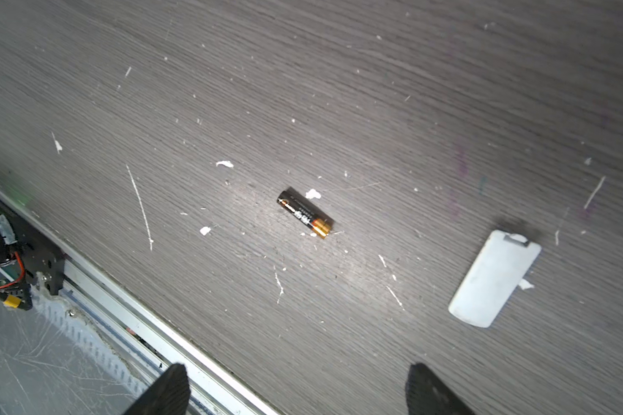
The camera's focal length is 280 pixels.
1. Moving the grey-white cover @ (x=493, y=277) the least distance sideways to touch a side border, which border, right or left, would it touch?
Right
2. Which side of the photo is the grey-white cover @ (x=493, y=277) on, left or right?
Right
